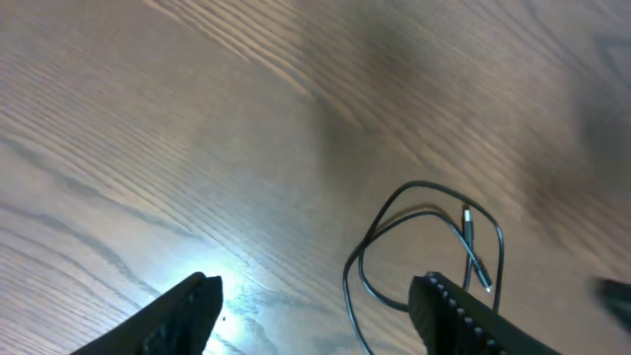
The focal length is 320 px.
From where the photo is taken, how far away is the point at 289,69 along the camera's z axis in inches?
13.54

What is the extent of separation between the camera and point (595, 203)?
36.9cm

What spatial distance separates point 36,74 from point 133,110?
0.328 feet

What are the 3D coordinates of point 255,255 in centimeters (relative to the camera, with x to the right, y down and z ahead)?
(-6.3, 7.9, 32.4)

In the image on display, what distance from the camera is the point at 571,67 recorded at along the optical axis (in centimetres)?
38.0

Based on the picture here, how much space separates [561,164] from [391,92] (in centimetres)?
21.7

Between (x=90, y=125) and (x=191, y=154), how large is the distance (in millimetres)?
104

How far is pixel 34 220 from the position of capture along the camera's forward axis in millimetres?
306

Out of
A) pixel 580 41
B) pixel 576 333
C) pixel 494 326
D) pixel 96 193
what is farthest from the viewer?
pixel 580 41

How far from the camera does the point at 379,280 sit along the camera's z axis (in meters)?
0.335

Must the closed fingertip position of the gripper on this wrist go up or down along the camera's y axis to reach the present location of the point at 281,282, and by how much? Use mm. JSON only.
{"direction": "down", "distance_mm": 72}

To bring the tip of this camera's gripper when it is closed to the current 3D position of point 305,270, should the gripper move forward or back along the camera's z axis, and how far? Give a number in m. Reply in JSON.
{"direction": "forward", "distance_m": 0.233}

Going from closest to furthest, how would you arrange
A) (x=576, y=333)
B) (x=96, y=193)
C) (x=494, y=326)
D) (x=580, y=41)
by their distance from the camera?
(x=494, y=326), (x=96, y=193), (x=576, y=333), (x=580, y=41)

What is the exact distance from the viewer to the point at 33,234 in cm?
30.5

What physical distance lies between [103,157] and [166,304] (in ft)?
1.015

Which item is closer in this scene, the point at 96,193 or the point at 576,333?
the point at 96,193

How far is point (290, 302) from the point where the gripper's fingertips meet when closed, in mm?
248

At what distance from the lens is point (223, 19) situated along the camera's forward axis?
13.43 inches

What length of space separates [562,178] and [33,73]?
1.900 ft

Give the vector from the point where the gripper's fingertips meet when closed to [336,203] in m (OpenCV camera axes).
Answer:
(0.020, -0.007, 0.242)

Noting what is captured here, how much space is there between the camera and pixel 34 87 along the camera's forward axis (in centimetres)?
31.6

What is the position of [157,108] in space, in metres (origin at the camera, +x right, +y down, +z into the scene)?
(-0.165, -0.070, 0.326)

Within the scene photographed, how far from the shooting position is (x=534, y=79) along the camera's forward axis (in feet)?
1.226

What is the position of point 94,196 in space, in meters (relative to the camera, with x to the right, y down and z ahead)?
(-0.221, 0.019, 0.313)

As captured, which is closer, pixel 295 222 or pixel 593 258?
pixel 295 222

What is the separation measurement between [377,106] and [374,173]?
0.074 metres

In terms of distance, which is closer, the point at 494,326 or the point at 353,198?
the point at 494,326
